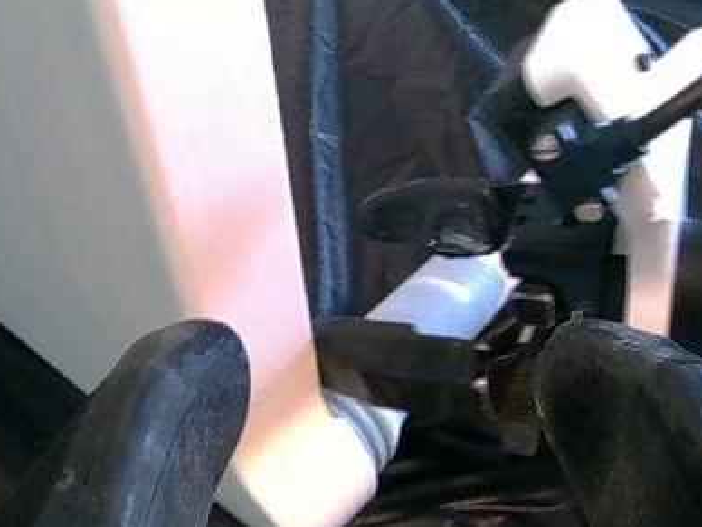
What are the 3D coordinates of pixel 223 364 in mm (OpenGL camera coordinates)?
(-16, -13, -93)

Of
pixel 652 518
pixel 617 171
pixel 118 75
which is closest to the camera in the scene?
pixel 652 518

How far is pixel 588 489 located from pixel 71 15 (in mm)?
124

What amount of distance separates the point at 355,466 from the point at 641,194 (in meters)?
0.13

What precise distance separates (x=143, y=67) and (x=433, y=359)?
4.65 inches

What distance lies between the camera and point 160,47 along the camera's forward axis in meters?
0.14

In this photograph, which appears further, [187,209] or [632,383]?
[187,209]

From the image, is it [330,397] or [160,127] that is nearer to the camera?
[160,127]

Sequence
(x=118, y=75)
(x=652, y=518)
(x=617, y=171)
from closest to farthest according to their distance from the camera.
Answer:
(x=652, y=518) → (x=118, y=75) → (x=617, y=171)

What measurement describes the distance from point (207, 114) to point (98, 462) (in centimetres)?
10.7

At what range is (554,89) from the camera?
0.615 ft

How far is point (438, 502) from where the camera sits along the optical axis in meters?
0.25

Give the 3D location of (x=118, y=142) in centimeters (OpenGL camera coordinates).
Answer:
(-5.0, 2.6, -15.6)

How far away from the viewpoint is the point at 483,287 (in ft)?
0.85

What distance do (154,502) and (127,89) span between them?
0.10 meters

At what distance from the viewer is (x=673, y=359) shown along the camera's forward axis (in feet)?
0.26

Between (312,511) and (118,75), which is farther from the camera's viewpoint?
(312,511)

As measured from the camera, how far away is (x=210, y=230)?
173 millimetres

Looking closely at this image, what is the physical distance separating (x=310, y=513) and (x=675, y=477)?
0.19 meters

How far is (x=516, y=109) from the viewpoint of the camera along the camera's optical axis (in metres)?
0.20

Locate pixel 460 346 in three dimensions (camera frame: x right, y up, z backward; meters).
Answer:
(0.032, -0.024, -0.212)

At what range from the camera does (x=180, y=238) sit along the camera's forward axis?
16.8 centimetres

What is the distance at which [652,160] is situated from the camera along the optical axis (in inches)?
7.61
